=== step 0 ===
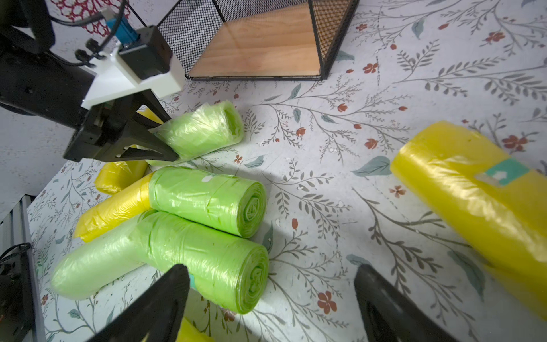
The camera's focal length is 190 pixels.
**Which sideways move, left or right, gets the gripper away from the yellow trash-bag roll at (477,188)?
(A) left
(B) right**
(A)

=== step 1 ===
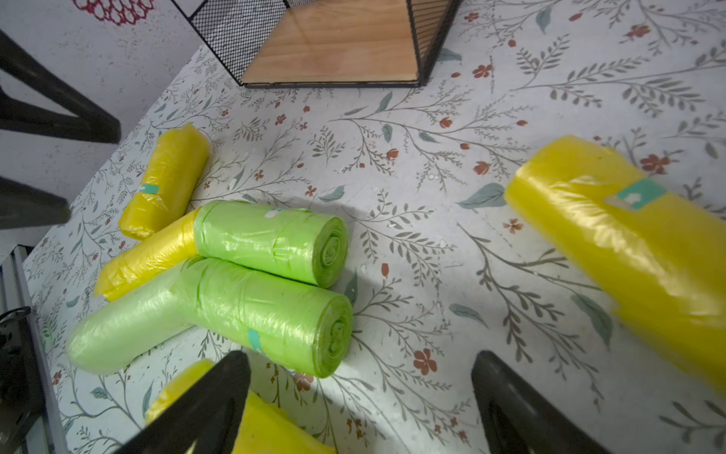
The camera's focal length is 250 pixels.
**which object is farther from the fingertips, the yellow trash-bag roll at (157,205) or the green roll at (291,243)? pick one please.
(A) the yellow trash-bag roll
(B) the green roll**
(A)

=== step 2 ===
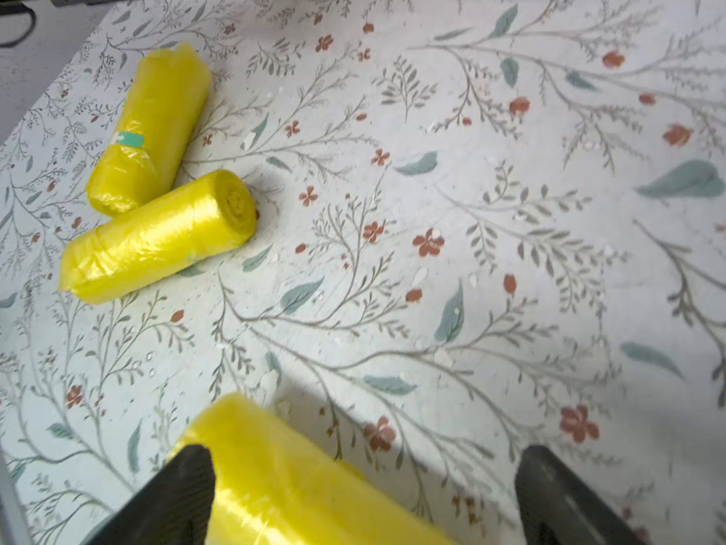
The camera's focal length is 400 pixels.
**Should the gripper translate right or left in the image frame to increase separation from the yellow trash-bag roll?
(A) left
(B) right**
(B)

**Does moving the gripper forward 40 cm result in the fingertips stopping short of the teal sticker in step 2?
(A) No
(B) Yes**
(A)

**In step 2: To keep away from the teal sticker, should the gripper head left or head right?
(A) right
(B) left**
(A)

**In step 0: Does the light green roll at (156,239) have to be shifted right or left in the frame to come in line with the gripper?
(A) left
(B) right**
(B)

